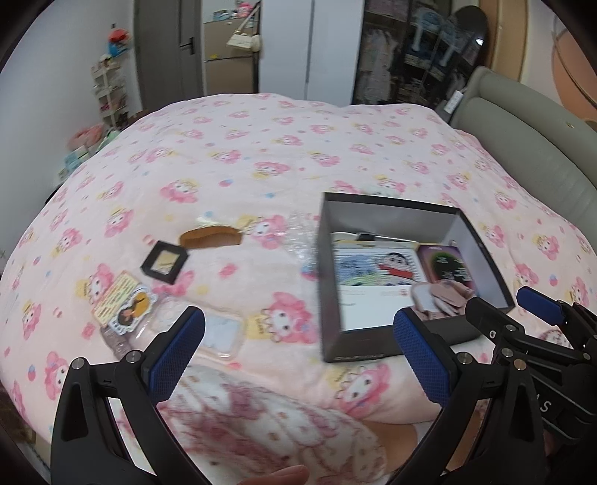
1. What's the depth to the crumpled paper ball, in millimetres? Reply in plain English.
I can't find the crumpled paper ball in this picture.
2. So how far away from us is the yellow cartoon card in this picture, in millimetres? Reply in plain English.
Approximately 288 millimetres.
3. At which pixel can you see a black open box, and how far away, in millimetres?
(481,246), 315 millimetres
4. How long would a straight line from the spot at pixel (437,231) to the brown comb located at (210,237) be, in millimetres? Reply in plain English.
Just about 457 millimetres.
